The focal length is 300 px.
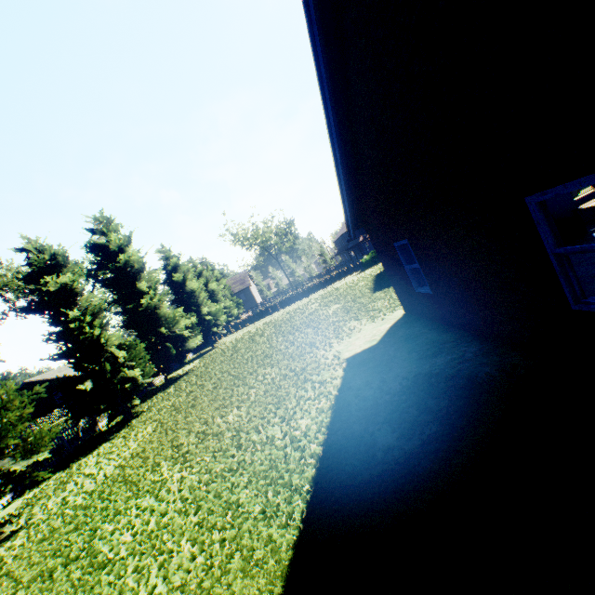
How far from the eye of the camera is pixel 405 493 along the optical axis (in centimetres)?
350

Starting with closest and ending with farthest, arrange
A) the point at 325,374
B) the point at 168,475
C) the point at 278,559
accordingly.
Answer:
the point at 278,559 → the point at 168,475 → the point at 325,374

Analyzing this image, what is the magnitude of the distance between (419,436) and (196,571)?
11.4 feet

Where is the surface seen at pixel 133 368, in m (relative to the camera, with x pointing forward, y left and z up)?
(16.02, 8.83, -3.83)

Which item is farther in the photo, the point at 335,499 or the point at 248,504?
the point at 248,504

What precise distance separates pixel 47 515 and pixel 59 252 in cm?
1199

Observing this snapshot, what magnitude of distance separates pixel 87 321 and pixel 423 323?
51.4 ft

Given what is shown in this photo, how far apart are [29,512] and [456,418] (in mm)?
12499

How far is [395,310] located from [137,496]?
31.6ft

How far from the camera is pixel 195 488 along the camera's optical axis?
588cm

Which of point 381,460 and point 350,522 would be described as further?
point 381,460

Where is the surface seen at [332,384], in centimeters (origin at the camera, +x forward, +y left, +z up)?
(748, -88, -218)

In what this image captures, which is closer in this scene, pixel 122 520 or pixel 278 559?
pixel 278 559

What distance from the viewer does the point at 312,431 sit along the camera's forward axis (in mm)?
5793

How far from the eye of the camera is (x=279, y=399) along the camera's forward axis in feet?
26.9

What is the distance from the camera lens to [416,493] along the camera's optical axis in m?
3.42

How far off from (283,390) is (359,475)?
496 cm

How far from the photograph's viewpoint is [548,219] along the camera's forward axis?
150 inches

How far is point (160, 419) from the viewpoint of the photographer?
1245 centimetres

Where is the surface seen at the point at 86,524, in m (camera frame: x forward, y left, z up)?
(6.57, 4.65, -5.02)

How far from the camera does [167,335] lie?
927 inches

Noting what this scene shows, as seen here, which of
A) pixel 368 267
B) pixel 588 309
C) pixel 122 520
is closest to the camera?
pixel 588 309

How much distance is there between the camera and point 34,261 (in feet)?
47.5
